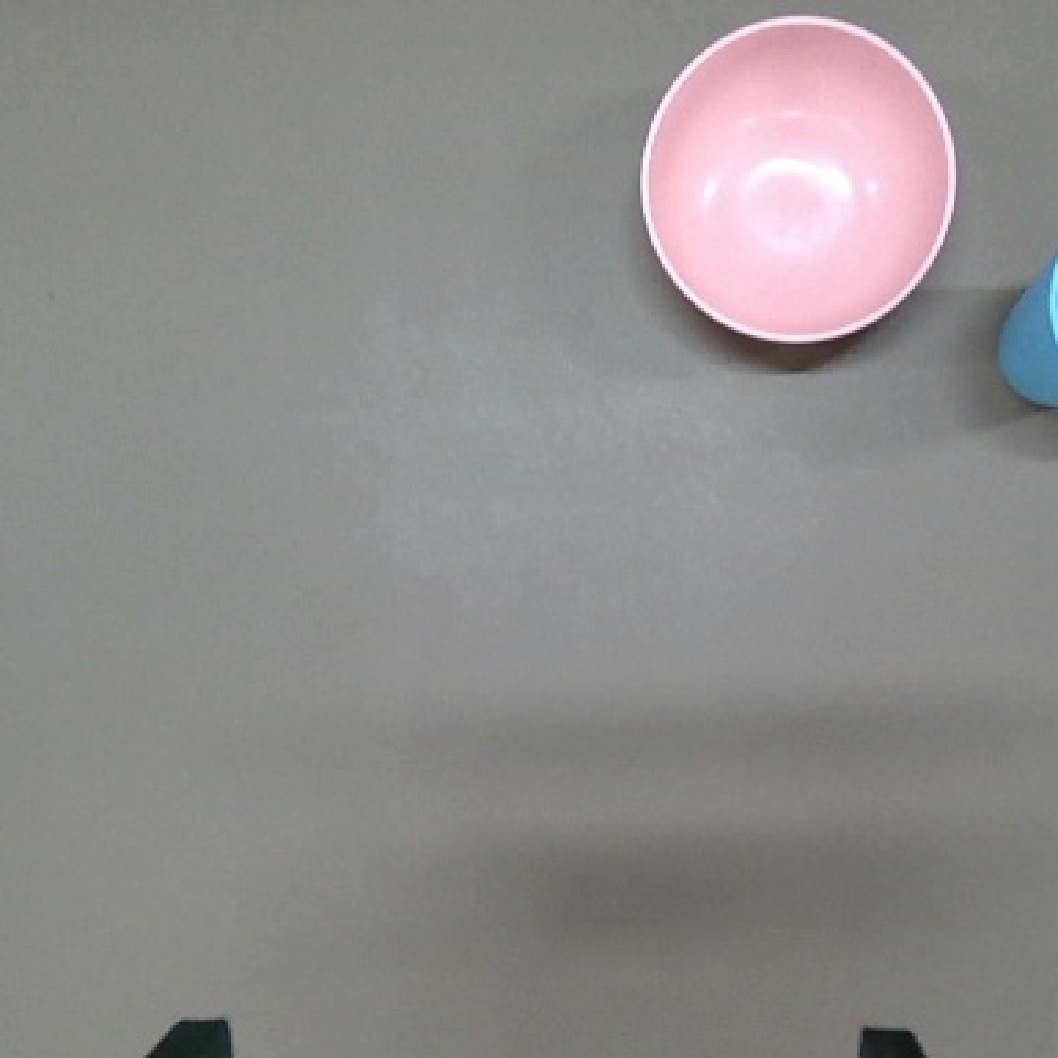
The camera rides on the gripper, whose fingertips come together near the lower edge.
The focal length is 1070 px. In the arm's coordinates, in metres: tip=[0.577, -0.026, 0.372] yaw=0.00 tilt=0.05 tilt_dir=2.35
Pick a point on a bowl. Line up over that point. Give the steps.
Bowl: pixel (798, 152)
Where the gripper would land: (621, 721)
Error right in the picture ≈ 0.085 m
Error up in the picture ≈ 0.266 m
Picture right, in the arm's axes = (cos(yaw), sin(yaw)) = (cos(0.00), sin(0.00)) = (1.000, 0.000)
Picture up, in the arm's axes = (-sin(yaw), cos(yaw)) = (0.000, 1.000)
Move = error right · picture right + error up · picture up = 0.085 · (1.000, 0.000) + 0.266 · (0.000, 1.000) = (0.085, 0.266) m
New position = tip + move = (0.577, -0.026) + (0.085, 0.266) = (0.662, 0.240) m
Length of the move = √(0.085² + 0.266²) = 0.279 m
Already lined up (within 0.02 m)? 0.279 ≥ 0.02, so no
